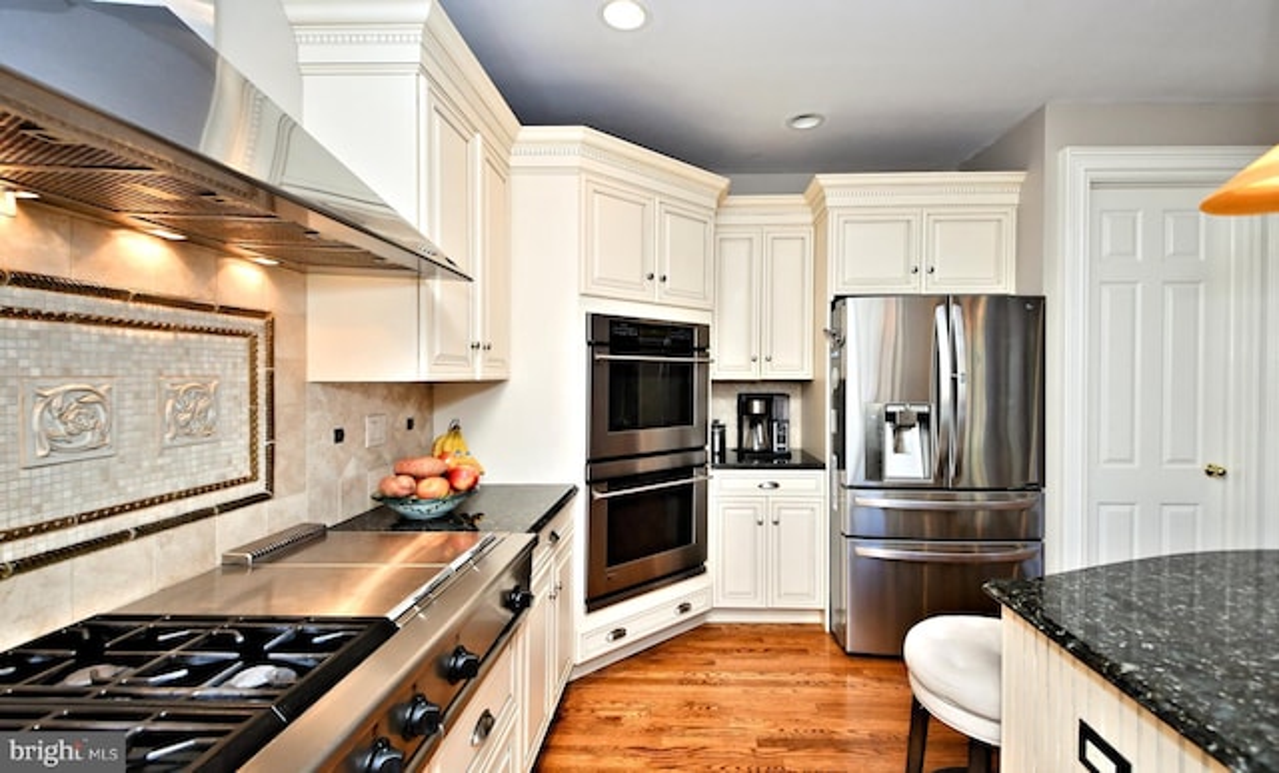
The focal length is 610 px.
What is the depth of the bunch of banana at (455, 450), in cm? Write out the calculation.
Edge pixels: (453, 419), (482, 475)
Real size ~ 23.8 cm
Apparent size = sqrt((482 - 453)**2 + (475 - 419)**2) = 63 px
Distance from the camera = focal length * real size / apparent size = 610 * 23.8 / 63 = 230.4 cm
